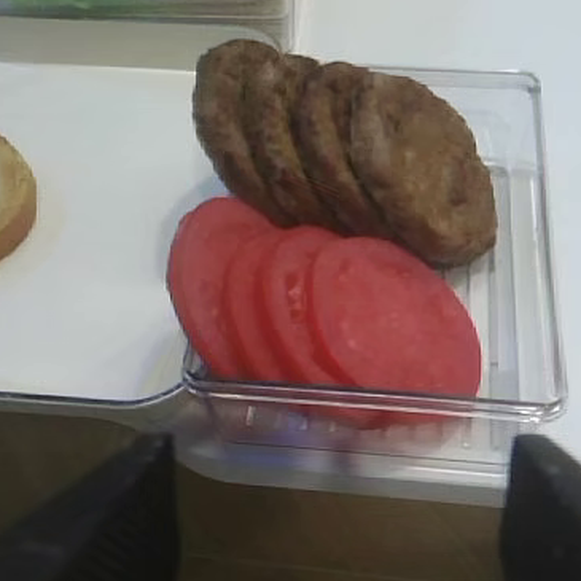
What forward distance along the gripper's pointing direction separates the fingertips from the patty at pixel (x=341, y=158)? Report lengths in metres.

0.220 metres

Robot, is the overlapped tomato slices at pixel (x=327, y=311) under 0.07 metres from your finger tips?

no

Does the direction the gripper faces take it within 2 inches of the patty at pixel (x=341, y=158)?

yes

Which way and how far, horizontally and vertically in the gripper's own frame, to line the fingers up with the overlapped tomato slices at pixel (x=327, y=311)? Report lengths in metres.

left: 0.005 metres, down: 0.030 metres

